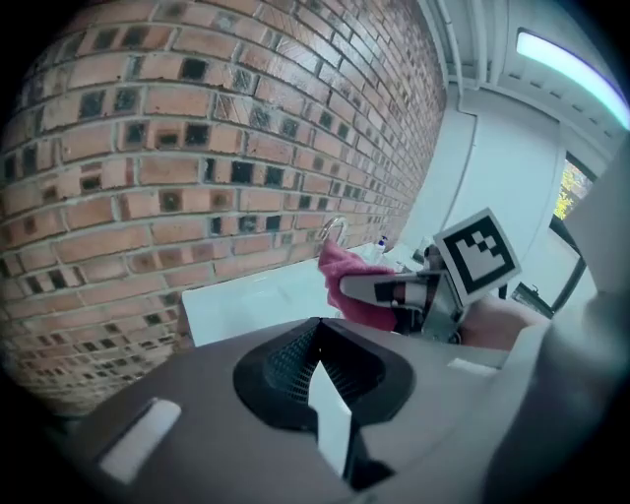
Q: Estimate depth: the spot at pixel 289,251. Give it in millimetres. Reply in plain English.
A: Measured from the camera, the spot at pixel 289,251 is 494 millimetres away.
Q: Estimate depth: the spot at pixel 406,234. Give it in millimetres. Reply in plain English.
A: Measured from the camera, the spot at pixel 406,234 is 1566 millimetres away.
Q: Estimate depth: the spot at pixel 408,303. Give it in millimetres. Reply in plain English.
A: Measured from the camera, the spot at pixel 408,303 is 128 millimetres away.
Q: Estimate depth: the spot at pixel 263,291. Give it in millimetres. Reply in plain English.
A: Measured from the camera, the spot at pixel 263,291 is 417 millimetres away.
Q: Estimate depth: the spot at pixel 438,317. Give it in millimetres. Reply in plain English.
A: Measured from the camera, the spot at pixel 438,317 is 99 millimetres away.
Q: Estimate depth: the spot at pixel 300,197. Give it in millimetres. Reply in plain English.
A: Measured from the camera, the spot at pixel 300,197 is 408 millimetres away.
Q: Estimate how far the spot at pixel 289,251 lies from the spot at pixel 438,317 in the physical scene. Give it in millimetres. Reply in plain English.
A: Taking depth into account, the spot at pixel 438,317 and the spot at pixel 289,251 are 444 millimetres apart.
